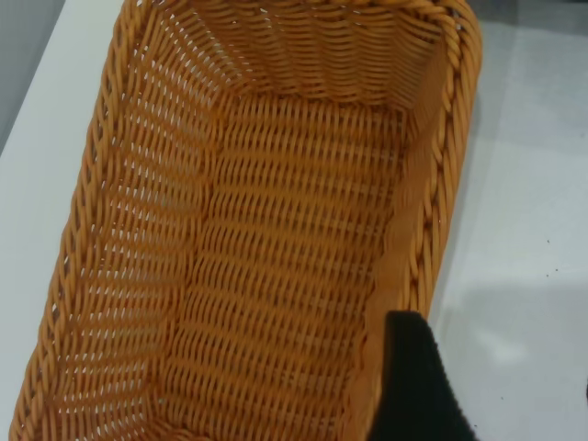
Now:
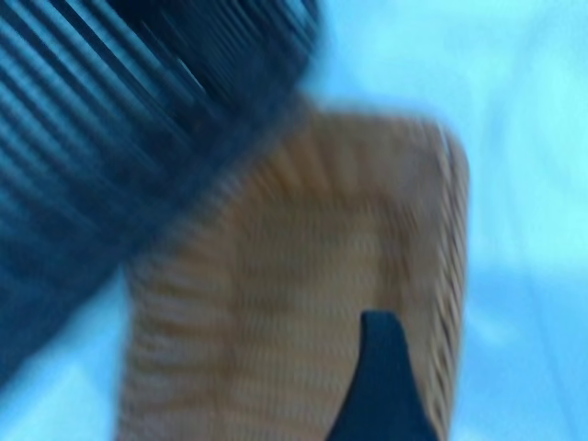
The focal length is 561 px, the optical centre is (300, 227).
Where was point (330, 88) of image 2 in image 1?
out of view
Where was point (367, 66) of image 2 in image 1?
out of view
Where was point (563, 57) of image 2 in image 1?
out of view
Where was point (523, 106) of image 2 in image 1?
out of view
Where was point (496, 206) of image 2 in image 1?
out of view
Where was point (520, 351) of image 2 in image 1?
out of view
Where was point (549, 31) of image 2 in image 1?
out of view
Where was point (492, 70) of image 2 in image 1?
out of view
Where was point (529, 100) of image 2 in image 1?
out of view
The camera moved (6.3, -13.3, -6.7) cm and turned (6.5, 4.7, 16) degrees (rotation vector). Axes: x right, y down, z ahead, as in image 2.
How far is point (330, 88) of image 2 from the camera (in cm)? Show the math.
In image 1: out of view, so can't triangulate
Depth by eye ~ 39.4 cm
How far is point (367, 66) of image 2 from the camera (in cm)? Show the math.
In image 1: out of view, so can't triangulate
Depth by eye ~ 38.8 cm
